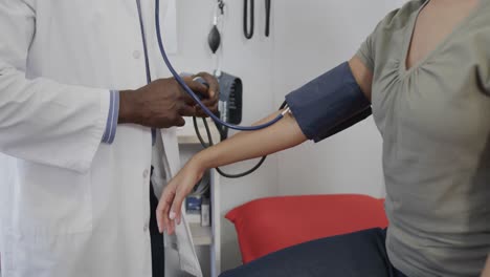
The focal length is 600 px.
1. What's the distance to the light blue shirt cuff at column 112, row 118 from the camera position? A rough figure will do. Write numbers in words.
one hundred five centimetres
2. For this image, determine the depth of the spot at pixel column 4, row 1. A rough figure will do. Write numbers in words.
ninety-eight centimetres
3. How far into the scene is the blood pressure cuff at column 329, row 104, counting from the camera? A rough figure will do. Write numbers in words.
one hundred eighteen centimetres
